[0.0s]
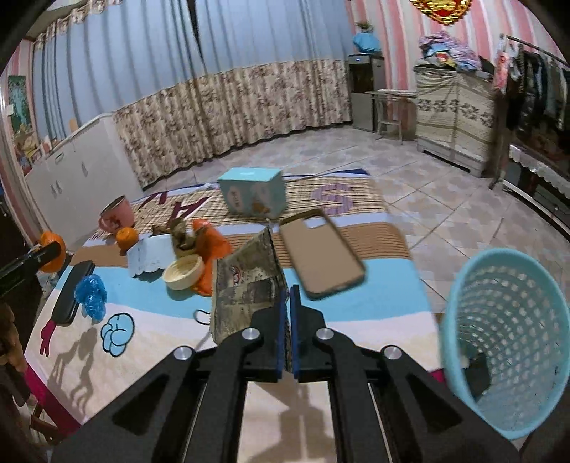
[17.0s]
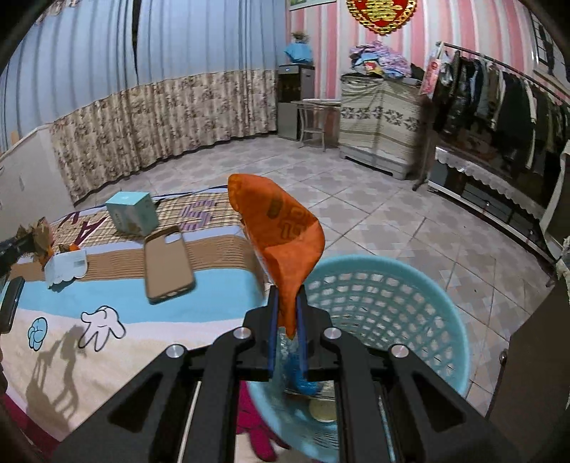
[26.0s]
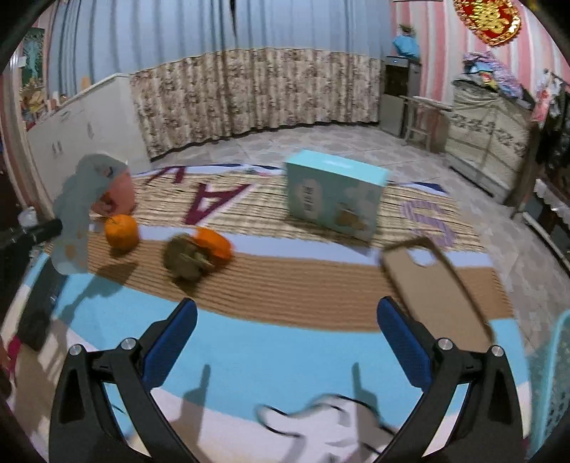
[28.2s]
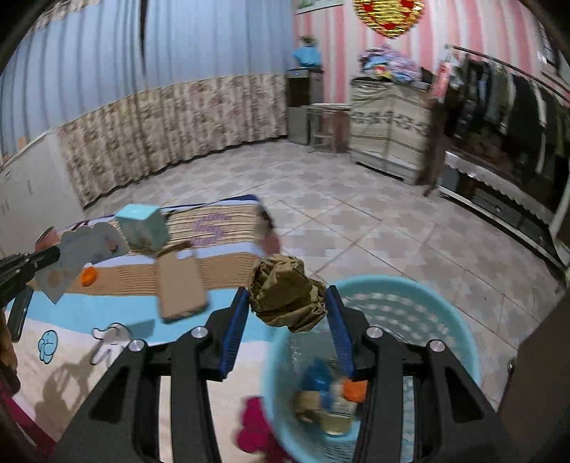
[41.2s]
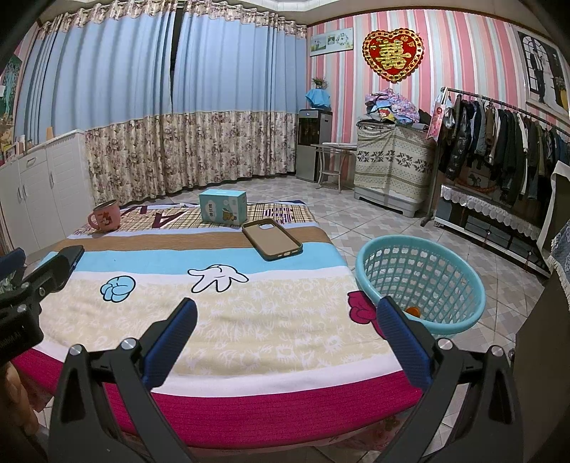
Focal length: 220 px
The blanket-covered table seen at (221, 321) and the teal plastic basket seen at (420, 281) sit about 41.6 centimeters from each other.
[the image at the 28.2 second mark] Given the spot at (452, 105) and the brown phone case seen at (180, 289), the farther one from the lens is the spot at (452, 105).
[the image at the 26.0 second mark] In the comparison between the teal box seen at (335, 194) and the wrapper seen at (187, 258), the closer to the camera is the wrapper.
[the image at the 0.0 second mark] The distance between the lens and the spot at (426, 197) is 115.6 centimeters.
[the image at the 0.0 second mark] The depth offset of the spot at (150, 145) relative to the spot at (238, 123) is -35.7 centimeters.
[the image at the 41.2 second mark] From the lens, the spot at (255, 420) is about 13.5 centimeters away.
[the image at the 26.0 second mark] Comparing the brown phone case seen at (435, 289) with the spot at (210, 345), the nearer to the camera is the spot at (210, 345).
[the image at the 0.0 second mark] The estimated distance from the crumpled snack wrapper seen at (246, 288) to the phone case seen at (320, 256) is 14.5 centimeters.
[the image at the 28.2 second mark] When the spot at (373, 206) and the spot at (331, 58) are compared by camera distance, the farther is the spot at (331, 58).
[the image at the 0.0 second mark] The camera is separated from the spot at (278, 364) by 6.3 centimeters.
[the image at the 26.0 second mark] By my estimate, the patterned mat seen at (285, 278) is 19.4 centimeters from the camera.
